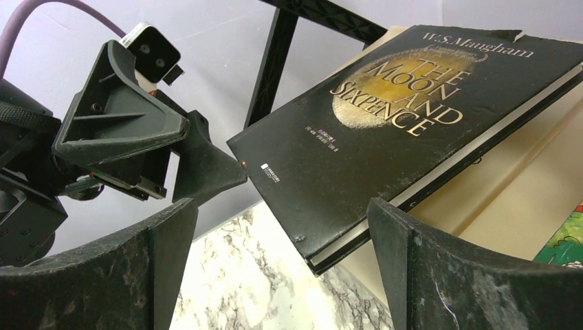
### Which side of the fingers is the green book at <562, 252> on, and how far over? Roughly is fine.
right 0.11 m

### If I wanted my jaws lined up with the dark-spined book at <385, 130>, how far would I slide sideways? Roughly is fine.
right 0.07 m

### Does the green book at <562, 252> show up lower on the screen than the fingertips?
yes

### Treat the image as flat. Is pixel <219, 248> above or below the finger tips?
below

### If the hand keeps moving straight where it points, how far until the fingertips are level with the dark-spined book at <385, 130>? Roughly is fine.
0.06 m

